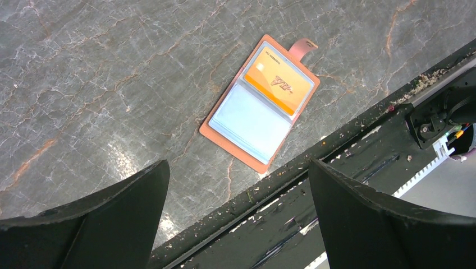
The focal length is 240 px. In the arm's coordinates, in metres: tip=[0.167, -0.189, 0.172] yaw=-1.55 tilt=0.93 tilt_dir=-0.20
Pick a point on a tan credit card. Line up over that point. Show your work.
Tan credit card: pixel (275, 78)
Where the gripper would land: (202, 151)
Error right in the image ≈ 0.095 m
Error up in the image ≈ 0.096 m
Image right, in the arm's axes = (cos(yaw), sin(yaw)) = (cos(-1.55), sin(-1.55)) = (0.021, -1.000)
Image up, in the arm's axes = (-sin(yaw), cos(yaw)) = (1.000, 0.021)
Move = error right × image right + error up × image up = 0.095 × (0.021, -1.000) + 0.096 × (1.000, 0.021) = (0.098, -0.093) m
Target = tip + move = (0.167, -0.189) + (0.098, -0.093) = (0.265, -0.282) m
Distance to move = √(0.098² + (-0.093)²) = 0.135 m
Lined up already (within 0.02 m)? 0.135 ≥ 0.02, so no
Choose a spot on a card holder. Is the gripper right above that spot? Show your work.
Card holder: pixel (250, 120)
Where the gripper would land: (202, 151)
Error right in the image ≈ 0.060 m
Error up in the image ≈ 0.040 m
Image right, in the arm's axes = (cos(yaw), sin(yaw)) = (cos(-1.55), sin(-1.55)) = (0.021, -1.000)
Image up, in the arm's axes = (-sin(yaw), cos(yaw)) = (1.000, 0.021)
Move = error right × image right + error up × image up = 0.060 × (0.021, -1.000) + 0.040 × (1.000, 0.021) = (0.041, -0.059) m
Target = tip + move = (0.167, -0.189) + (0.041, -0.059) = (0.208, -0.248) m
Distance to move = √(0.041² + (-0.059)²) = 0.072 m
Lined up (within 0.02 m)? 0.072 ≥ 0.02, so no
